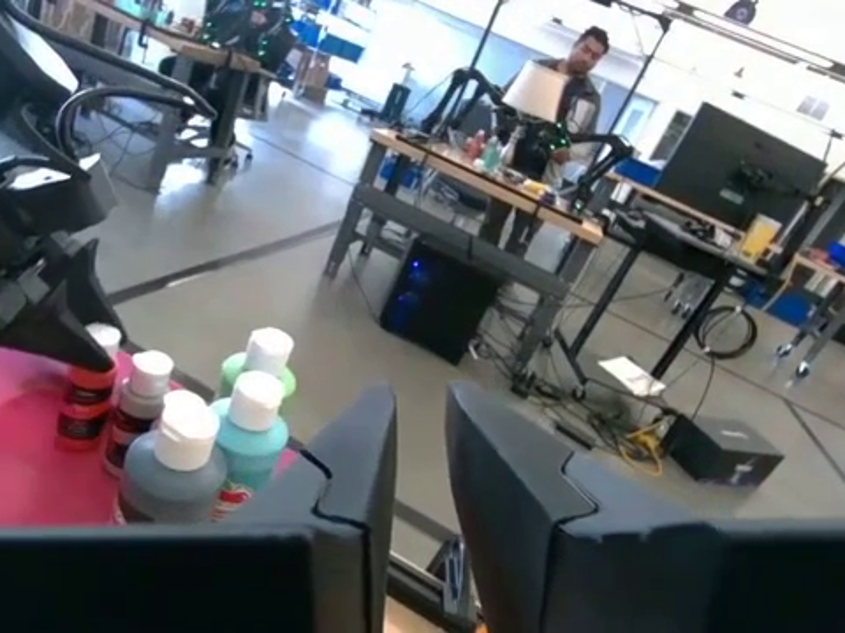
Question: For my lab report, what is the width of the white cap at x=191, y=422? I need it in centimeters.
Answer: 2.7

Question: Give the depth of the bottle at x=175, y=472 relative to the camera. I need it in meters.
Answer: 0.272

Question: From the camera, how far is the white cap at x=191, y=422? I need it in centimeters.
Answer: 27.1

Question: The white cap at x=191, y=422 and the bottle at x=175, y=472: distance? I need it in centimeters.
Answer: 2.5

